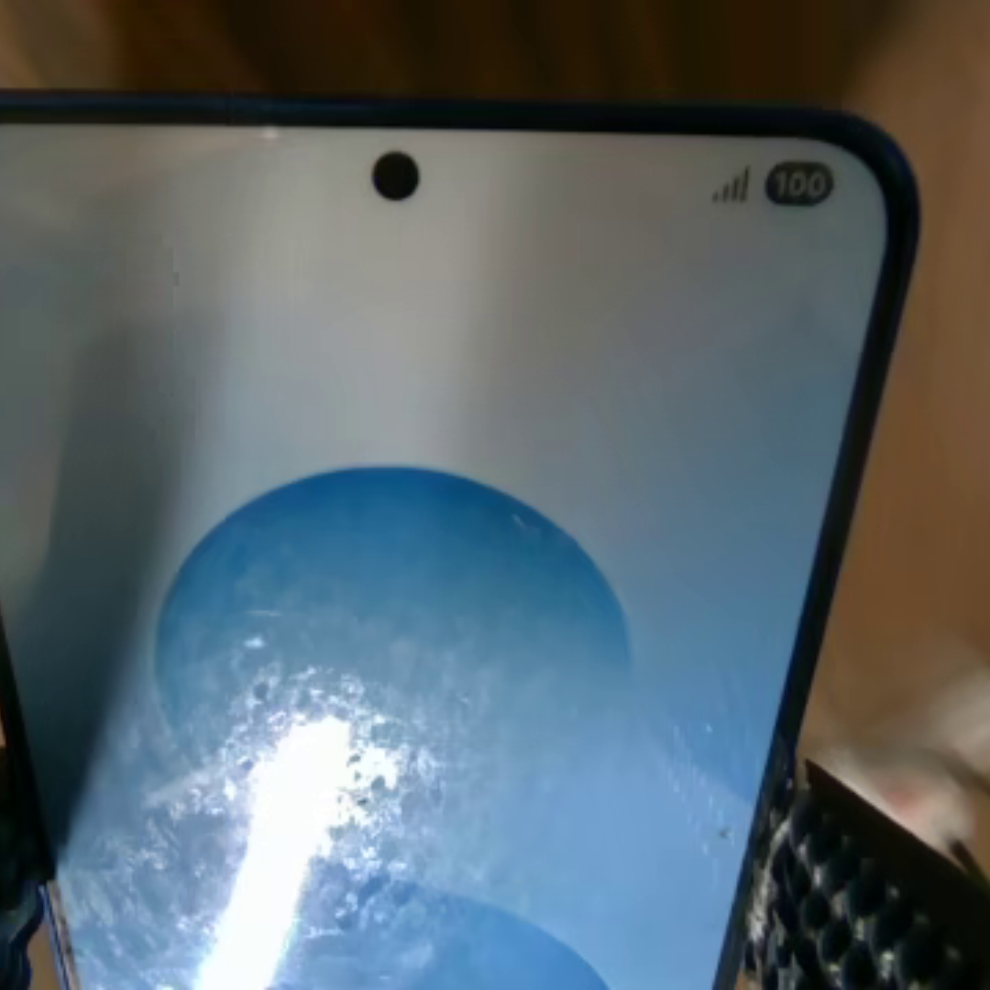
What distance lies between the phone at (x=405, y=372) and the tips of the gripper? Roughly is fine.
5 cm from the fingertips.
